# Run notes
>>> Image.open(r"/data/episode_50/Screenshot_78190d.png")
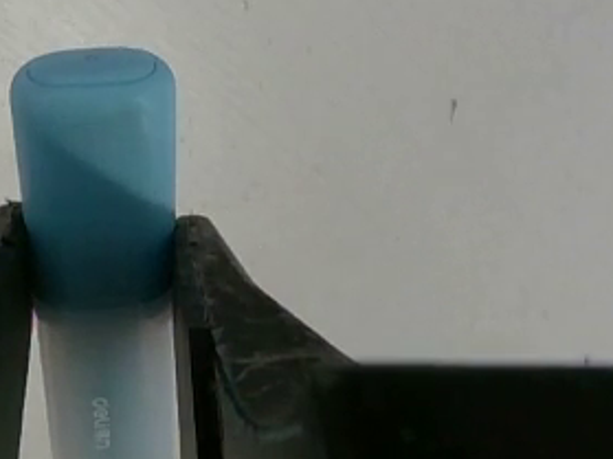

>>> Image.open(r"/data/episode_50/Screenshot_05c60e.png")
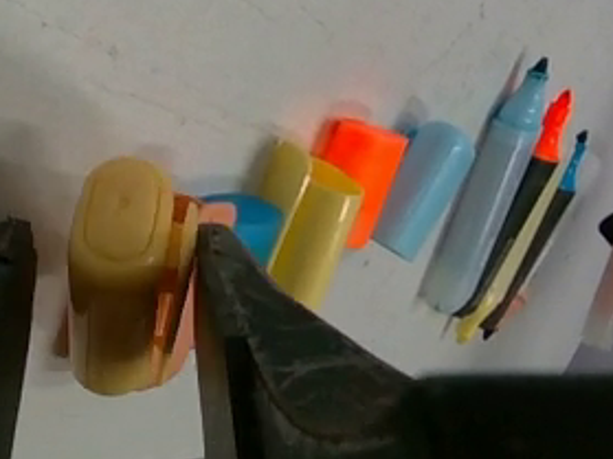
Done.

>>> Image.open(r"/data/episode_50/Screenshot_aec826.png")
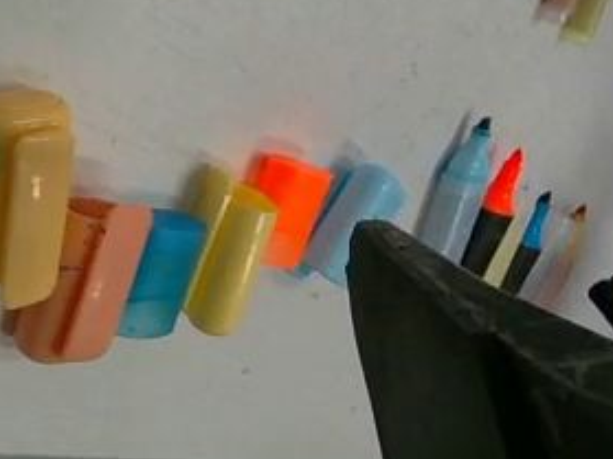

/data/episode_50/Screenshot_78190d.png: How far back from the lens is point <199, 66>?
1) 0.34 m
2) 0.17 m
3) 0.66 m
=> 1
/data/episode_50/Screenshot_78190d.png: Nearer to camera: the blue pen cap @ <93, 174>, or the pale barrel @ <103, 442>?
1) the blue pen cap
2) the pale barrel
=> 1
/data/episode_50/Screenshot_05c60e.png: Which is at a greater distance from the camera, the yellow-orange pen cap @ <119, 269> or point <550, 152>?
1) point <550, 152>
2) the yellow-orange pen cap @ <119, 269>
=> 1
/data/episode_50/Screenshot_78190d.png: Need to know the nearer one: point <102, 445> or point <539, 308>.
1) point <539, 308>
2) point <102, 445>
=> 2
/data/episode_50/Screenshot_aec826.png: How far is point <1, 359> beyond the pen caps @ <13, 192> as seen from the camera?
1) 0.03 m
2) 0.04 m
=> 2
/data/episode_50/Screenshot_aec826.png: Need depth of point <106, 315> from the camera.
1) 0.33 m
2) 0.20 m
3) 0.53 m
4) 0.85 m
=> 2
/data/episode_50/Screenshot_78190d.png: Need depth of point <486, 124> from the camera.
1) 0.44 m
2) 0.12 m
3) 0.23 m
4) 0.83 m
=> 1
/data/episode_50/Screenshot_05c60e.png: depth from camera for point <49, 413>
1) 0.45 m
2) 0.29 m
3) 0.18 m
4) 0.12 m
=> 3
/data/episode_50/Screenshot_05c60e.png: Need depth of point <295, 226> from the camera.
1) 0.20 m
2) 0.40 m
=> 1
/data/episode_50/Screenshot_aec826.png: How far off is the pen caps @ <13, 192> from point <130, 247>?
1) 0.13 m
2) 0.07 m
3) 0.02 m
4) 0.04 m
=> 4
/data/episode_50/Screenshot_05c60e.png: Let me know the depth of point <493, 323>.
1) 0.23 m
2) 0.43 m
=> 2
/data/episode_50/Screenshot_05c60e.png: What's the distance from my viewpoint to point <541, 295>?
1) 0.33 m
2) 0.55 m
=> 2
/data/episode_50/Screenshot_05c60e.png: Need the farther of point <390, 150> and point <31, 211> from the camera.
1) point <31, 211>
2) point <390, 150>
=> 2
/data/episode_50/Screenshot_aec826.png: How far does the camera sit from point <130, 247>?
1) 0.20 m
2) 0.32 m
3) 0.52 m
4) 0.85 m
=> 1
